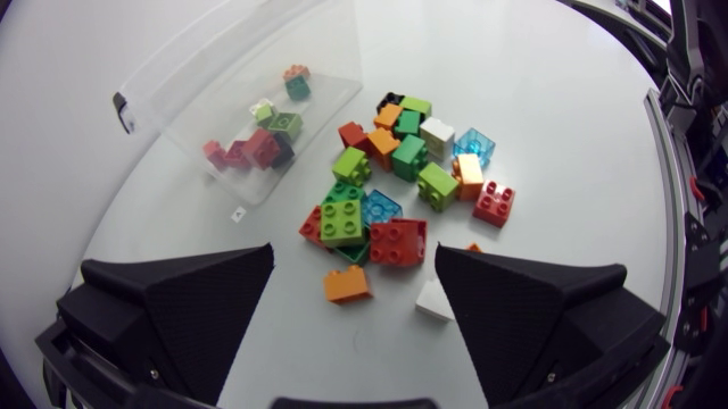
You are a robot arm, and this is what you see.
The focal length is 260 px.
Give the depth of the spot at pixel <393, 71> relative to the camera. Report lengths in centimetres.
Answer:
Approx. 36 centimetres
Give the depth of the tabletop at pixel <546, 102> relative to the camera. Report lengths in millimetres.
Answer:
Approx. 265 millimetres
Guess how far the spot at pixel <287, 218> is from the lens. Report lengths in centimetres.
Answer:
Approx. 26 centimetres
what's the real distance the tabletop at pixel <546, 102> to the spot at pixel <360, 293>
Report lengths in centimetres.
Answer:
Approx. 33 centimetres
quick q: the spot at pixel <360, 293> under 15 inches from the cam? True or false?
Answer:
True
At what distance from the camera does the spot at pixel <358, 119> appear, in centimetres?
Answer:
Approx. 31 centimetres
